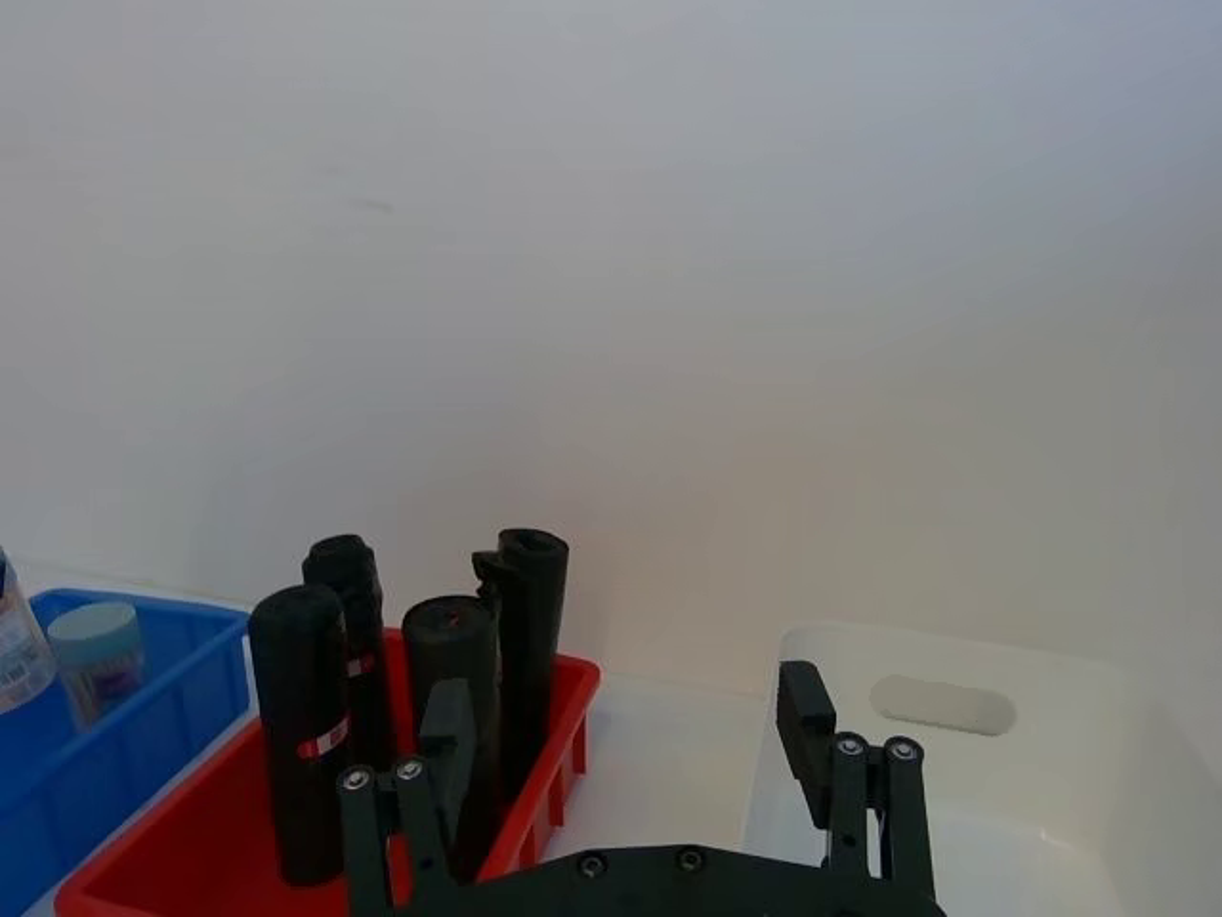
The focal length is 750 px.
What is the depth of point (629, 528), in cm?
56.3
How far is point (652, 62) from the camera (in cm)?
45.1
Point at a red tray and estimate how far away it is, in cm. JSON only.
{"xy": [197, 858], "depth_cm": 38.0}
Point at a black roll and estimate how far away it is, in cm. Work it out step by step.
Position in the image: (294, 625)
Edges: (264, 739), (346, 732)
Apparent span = sqrt((346 - 264)**2 + (739 - 732)**2) = 82 px
True span ~ 3.9 cm
Distance from the camera = focal length * true span / apparent span = 750 * 3.9 / 82 = 35.7 cm
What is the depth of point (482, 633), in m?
0.35
